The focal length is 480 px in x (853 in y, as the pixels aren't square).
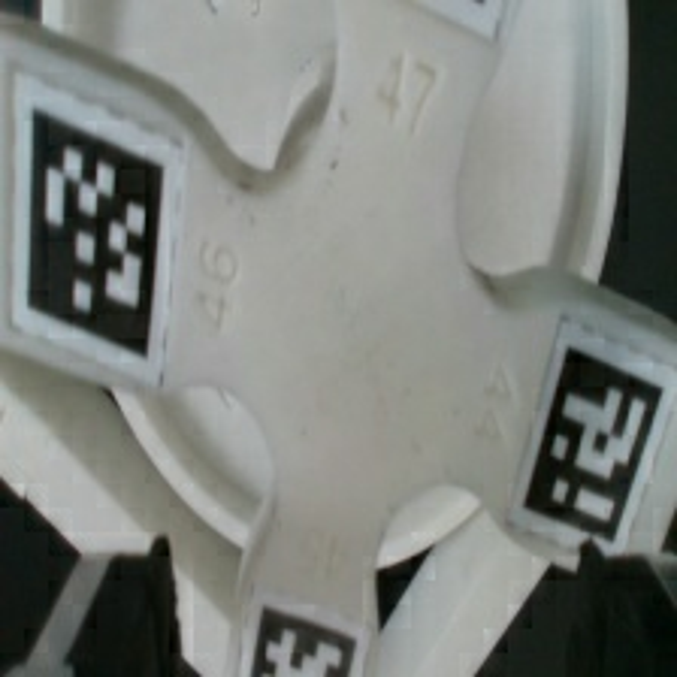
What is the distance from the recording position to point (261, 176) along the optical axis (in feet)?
0.265

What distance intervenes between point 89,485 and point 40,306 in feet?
0.377

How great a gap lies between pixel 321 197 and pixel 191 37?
119 mm

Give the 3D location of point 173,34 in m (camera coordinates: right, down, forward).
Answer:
(-0.061, -0.061, 0.174)

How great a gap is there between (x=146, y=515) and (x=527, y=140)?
174mm

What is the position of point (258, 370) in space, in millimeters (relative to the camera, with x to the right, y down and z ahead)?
(-15, 4, 85)

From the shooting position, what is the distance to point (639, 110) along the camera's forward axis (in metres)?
0.192

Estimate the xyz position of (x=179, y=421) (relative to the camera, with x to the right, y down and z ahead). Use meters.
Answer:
(-0.068, 0.021, 0.200)

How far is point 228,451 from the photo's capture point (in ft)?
0.685

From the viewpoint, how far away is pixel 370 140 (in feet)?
0.254

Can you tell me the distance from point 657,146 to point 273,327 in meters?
0.184

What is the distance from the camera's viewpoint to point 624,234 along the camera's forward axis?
0.202 m

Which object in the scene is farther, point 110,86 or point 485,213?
point 485,213

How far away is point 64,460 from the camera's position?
0.592 ft

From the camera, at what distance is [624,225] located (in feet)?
0.662

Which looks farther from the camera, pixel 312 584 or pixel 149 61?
pixel 149 61

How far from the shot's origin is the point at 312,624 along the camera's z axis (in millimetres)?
97

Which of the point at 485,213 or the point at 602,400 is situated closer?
the point at 602,400

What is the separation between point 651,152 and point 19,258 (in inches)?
8.54

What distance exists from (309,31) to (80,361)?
0.385 ft

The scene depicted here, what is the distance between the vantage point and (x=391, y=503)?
9.1cm
